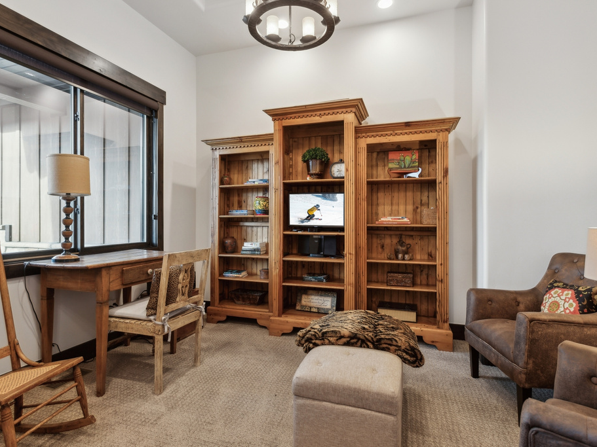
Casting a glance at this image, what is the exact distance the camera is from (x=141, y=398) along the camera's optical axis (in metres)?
2.00

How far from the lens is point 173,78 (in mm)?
3727

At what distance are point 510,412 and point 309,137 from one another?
294 centimetres

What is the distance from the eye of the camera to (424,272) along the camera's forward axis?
3.19 m

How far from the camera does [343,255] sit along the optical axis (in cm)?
329

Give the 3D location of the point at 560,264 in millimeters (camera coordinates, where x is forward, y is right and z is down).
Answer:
(2302, 1934, 299)

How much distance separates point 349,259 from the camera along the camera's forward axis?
9.94 ft

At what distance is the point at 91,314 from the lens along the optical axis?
8.96 feet

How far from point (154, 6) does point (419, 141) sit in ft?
9.75

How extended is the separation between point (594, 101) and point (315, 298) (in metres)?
2.90

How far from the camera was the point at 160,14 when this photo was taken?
325 centimetres

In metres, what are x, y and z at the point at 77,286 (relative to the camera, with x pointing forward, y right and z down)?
(2.09, -1.49, 0.43)

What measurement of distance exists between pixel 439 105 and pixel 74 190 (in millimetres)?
3337

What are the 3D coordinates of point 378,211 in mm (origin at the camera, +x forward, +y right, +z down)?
(3335, 856, -135)

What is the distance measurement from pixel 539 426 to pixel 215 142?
3.47m

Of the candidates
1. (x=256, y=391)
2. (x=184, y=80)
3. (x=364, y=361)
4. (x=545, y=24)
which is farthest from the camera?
(x=184, y=80)

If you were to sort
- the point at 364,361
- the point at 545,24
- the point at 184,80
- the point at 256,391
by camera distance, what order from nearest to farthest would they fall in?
the point at 364,361, the point at 256,391, the point at 545,24, the point at 184,80

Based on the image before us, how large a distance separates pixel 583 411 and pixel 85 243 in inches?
133

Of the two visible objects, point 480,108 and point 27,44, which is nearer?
point 27,44

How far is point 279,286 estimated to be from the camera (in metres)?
3.22

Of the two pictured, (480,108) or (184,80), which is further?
(184,80)

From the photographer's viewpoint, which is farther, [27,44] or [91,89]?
[91,89]

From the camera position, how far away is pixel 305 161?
3262mm
